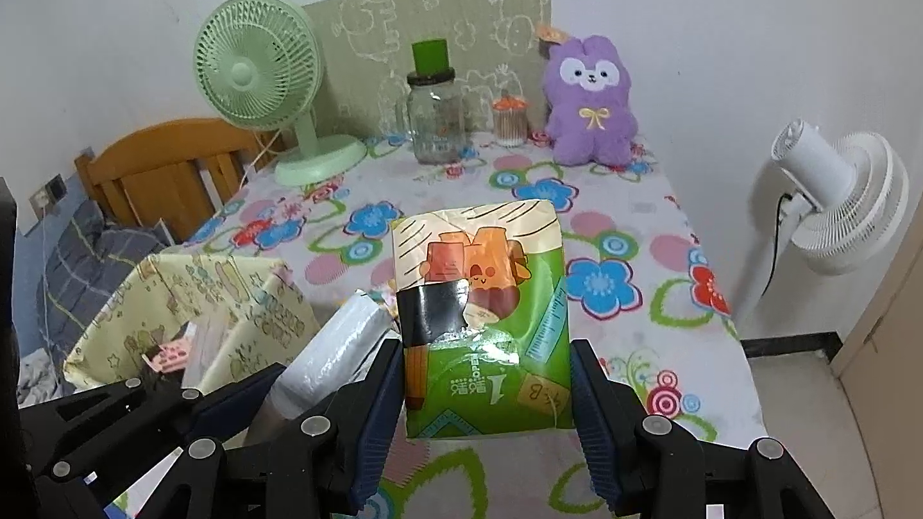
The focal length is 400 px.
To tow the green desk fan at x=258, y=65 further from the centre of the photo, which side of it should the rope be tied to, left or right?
left

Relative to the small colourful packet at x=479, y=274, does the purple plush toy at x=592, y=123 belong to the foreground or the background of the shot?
the background

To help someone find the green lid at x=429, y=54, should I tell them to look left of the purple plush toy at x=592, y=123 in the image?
yes

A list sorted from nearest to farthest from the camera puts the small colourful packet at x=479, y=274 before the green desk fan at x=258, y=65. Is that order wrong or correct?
correct

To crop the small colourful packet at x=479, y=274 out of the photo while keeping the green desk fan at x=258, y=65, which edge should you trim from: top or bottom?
bottom

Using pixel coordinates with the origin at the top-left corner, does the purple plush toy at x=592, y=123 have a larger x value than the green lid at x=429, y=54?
yes

